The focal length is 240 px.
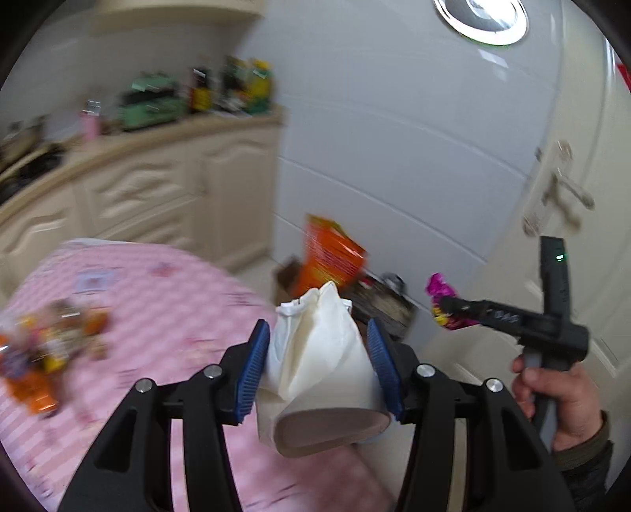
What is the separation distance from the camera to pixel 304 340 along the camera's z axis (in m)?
0.096

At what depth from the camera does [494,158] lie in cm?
49.3

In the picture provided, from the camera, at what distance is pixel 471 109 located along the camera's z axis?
18.49 inches

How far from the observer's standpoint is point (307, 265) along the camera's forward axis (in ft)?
3.317

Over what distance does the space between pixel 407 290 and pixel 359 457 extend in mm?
798

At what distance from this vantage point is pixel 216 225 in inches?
37.17

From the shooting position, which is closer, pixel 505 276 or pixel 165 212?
pixel 505 276

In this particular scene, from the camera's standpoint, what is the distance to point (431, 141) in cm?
59.8

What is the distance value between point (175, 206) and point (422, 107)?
87.4 centimetres

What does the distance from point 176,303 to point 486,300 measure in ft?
1.066

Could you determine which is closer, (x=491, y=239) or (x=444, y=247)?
(x=491, y=239)

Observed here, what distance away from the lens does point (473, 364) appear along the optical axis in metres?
0.679

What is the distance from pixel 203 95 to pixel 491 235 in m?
1.211

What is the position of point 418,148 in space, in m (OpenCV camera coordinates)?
(0.304, -0.350, 0.635)

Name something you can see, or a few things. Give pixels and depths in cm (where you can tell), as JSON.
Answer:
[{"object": "lever handle", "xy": [576, 189]}, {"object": "worktop", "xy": [157, 299], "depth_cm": 23.8}, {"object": "crumpled white paper cup", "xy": [323, 378], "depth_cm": 8.1}, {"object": "green appliance", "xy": [152, 102], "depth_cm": 53.2}]

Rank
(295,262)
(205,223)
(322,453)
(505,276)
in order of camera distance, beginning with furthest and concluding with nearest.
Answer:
(295,262)
(205,223)
(505,276)
(322,453)

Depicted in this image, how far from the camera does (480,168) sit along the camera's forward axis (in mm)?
536

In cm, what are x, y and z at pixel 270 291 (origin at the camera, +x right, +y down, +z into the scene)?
(-24.0, 14.2, 120.5)
